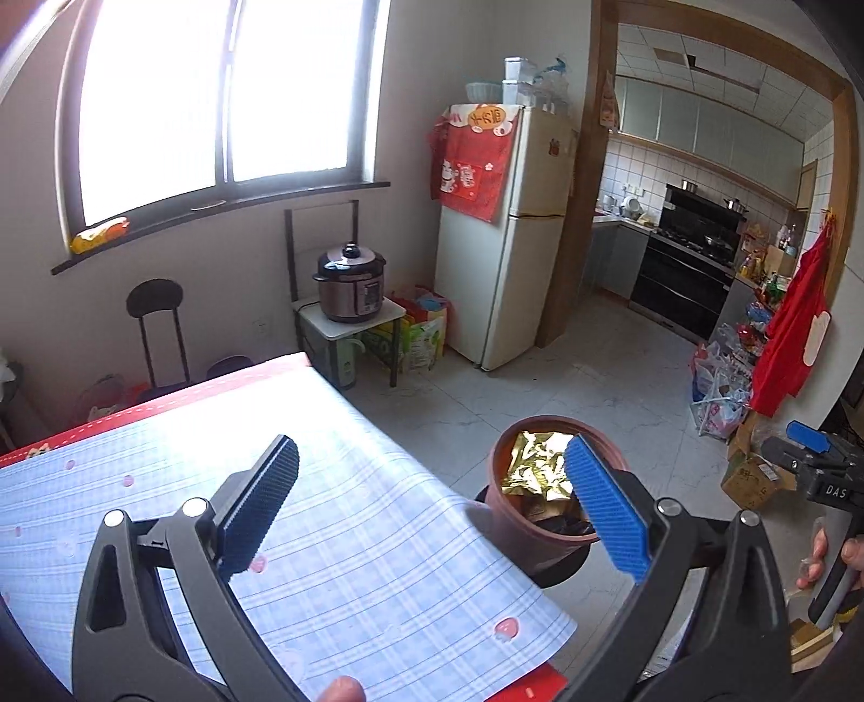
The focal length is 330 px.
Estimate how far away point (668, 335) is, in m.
2.465
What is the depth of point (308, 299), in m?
1.464
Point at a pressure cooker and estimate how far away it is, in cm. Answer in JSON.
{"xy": [349, 276], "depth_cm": 118.1}
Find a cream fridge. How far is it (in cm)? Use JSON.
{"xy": [493, 271], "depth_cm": 152.2}
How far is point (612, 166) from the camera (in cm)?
281.9
